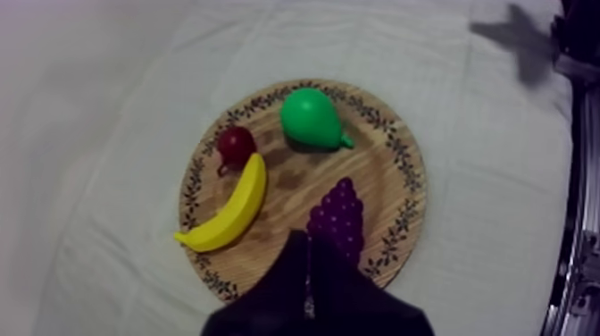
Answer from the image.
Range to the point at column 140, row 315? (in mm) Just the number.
433
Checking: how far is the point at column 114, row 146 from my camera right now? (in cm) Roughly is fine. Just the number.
57
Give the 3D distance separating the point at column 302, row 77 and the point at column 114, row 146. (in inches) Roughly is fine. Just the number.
14
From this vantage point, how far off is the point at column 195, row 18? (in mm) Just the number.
656
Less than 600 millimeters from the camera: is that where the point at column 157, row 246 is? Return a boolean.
True
